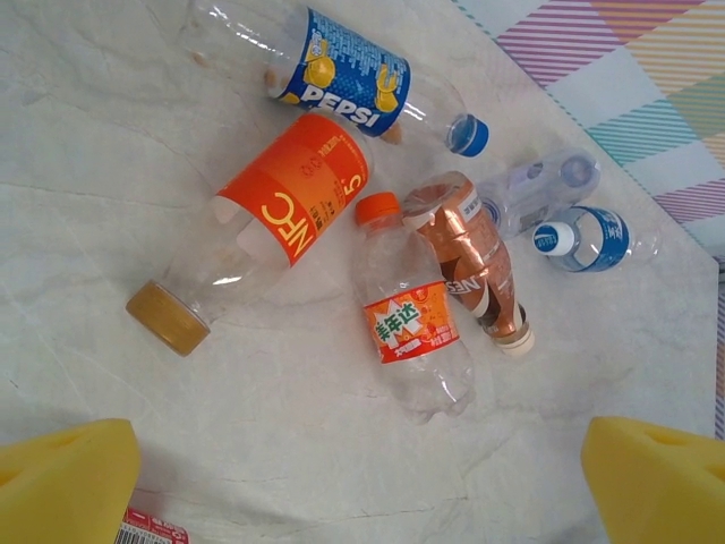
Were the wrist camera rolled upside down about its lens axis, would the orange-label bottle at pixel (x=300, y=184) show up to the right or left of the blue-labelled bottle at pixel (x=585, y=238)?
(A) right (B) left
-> (A) right
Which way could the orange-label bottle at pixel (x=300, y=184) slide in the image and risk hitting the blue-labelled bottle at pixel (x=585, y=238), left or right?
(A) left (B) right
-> (B) right
